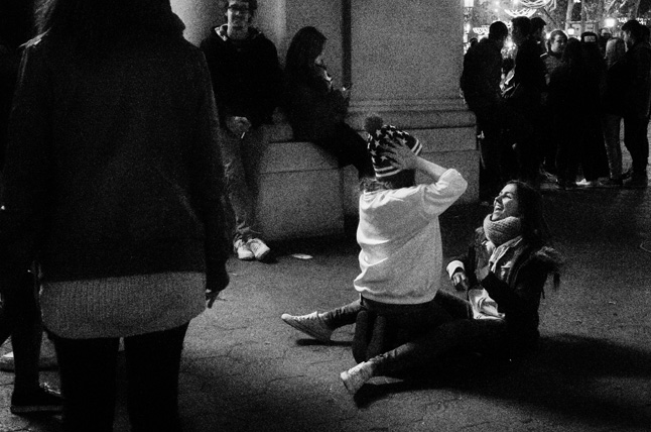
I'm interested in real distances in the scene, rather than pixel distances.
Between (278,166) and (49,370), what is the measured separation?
11.2 feet

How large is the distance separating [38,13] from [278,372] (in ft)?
8.54

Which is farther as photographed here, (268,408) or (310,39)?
(310,39)

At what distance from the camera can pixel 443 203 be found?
4.46 m

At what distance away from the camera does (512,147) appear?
412 inches

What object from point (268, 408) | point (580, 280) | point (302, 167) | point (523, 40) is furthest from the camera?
point (523, 40)

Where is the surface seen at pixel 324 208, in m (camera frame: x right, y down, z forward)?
(0.00, -0.07, 8.09)

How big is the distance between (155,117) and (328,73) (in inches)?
229

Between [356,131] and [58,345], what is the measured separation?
5855 mm

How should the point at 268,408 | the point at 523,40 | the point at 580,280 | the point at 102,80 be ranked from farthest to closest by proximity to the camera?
the point at 523,40 > the point at 580,280 > the point at 268,408 > the point at 102,80

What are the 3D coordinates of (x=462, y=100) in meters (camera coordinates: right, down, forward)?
(1.39, -1.17, 9.07)

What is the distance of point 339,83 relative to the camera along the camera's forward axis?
848cm

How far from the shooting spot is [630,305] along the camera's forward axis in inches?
238

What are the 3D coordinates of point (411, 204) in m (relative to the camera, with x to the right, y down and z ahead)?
(0.43, -0.06, 4.44)

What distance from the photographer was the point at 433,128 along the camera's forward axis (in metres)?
8.78

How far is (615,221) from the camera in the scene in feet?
29.6

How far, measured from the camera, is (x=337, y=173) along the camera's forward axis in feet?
26.4

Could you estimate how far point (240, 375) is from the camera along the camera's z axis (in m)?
4.70

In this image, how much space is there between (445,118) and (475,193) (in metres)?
1.03

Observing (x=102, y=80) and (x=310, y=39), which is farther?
(x=310, y=39)

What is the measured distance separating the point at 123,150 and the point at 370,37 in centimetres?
622

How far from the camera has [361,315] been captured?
466 cm

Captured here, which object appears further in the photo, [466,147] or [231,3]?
[466,147]
